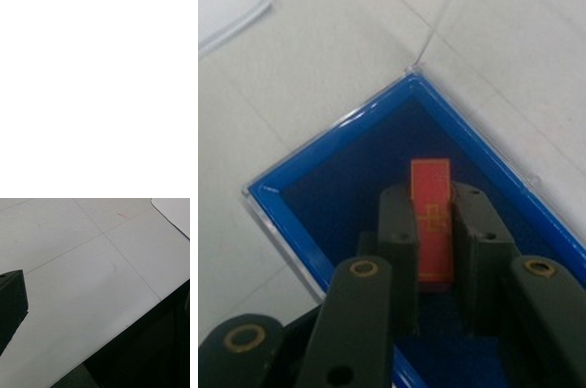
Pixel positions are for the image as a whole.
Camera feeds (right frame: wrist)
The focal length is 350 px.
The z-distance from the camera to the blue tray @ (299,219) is 127 millimetres.
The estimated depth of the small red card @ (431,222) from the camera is 95 millimetres.
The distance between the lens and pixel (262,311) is 134 millimetres.
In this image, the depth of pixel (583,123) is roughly 160 millimetres.
